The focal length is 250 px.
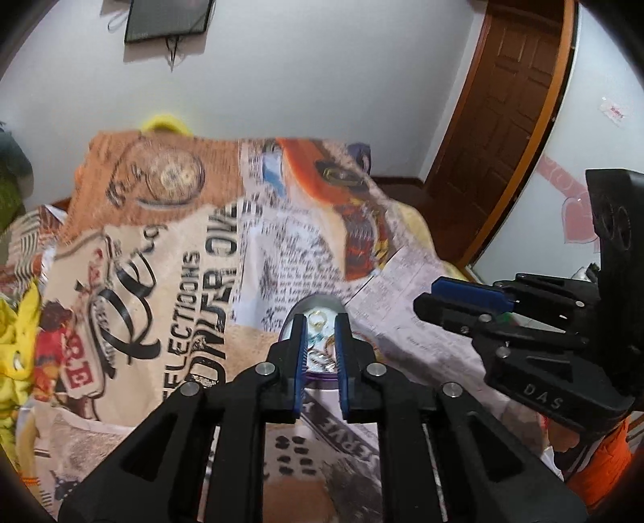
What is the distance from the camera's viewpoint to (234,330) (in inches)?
8.96

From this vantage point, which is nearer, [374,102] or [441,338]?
[441,338]

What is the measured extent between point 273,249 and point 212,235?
83mm

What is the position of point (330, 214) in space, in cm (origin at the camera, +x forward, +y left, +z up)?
(41.8, -1.2, 7.7)

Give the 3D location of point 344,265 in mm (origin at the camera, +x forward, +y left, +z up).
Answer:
(344, -30, -9)

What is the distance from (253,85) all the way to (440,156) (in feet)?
5.310

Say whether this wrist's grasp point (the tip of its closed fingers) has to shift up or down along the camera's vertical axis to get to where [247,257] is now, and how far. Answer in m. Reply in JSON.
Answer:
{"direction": "up", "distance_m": 0.037}

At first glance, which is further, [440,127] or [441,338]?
[440,127]

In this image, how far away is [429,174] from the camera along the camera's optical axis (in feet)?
6.592

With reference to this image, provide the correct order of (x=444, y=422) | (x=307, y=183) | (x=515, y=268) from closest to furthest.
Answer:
(x=444, y=422)
(x=307, y=183)
(x=515, y=268)

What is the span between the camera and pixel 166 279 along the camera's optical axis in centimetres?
25.0

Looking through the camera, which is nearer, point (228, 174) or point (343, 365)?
point (343, 365)

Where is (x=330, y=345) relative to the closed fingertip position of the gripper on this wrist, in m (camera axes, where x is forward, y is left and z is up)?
(0.102, -0.007, -0.050)

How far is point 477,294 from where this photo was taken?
0.135 meters

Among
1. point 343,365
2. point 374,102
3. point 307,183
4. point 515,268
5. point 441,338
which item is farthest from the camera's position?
point 374,102

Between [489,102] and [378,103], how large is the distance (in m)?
0.908

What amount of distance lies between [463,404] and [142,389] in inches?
9.47

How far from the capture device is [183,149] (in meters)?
0.462

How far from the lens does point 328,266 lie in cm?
33.0

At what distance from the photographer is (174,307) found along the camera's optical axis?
0.741ft

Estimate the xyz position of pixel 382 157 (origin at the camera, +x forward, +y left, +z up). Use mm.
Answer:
(1786, -466, 800)

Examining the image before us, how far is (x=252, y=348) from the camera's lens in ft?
0.748

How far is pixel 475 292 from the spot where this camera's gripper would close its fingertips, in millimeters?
99

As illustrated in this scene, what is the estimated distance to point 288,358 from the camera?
0.284 feet

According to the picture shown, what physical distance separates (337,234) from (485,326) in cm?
28.8

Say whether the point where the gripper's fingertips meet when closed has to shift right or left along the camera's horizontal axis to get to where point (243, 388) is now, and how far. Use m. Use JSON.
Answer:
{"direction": "left", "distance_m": 0.025}

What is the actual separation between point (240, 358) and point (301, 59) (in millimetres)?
1402
